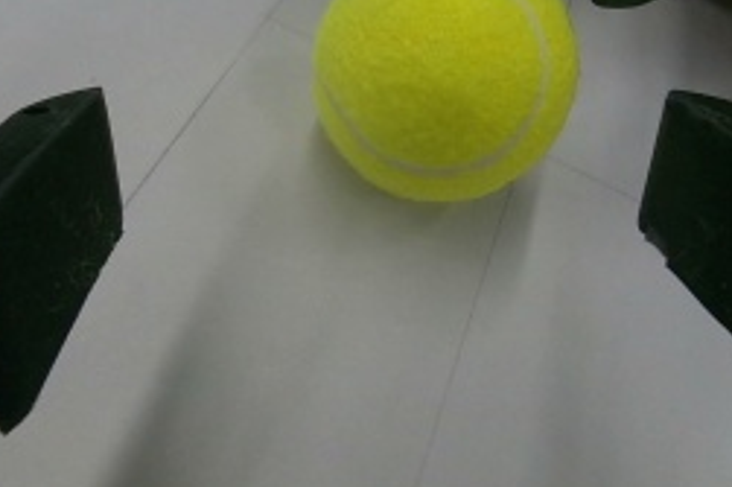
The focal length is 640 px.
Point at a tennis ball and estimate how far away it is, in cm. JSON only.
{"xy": [447, 48], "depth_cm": 13.2}
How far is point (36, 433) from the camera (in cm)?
12.9
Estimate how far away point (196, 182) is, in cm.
16.9
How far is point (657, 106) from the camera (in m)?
0.229
